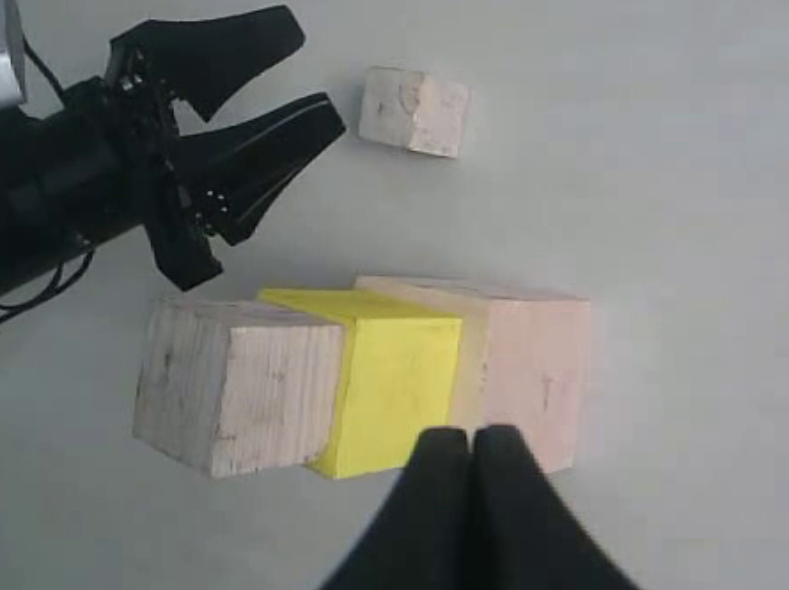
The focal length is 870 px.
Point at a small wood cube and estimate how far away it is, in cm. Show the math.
Location: (240, 376)
Endpoints: (140, 376), (333, 404)
Apparent size = sqrt((333 - 140)^2 + (404 - 376)^2) = 195 px
True size ≈ 7.0 cm
Depth = focal length * true size / apparent size = 870 * 7.0 / 195 = 31.2 cm
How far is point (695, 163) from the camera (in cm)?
39.7
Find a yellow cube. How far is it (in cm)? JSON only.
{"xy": [401, 346], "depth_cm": 35.0}
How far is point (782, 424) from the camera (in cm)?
36.6
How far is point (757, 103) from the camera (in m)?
0.38
